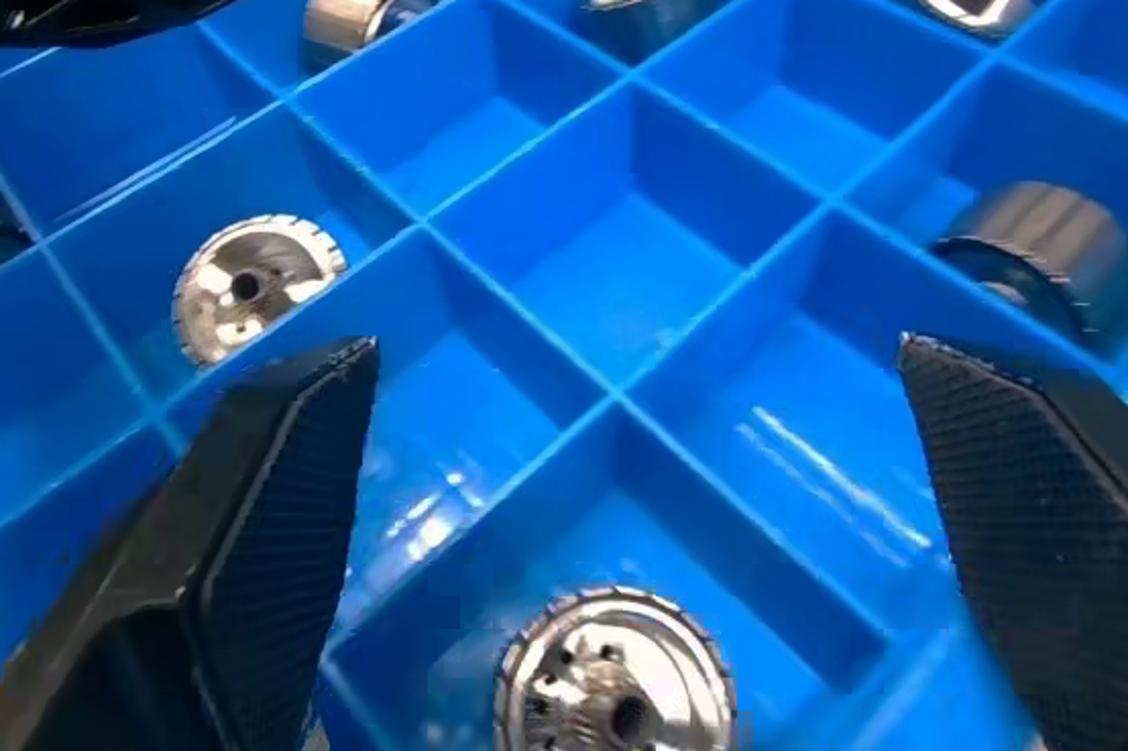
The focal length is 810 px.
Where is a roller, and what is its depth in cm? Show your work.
Position in the image: (613, 686)
Edge pixels: (497, 672), (727, 672)
Apparent size = 727 − 497 = 230 px
Actual size ≈ 3.6 cm
Depth = focal length × actual size / apparent size = 810 × 3.6 / 230 = 12.7 cm
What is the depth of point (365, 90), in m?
0.197
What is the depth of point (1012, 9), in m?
0.199
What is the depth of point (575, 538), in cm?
15.3
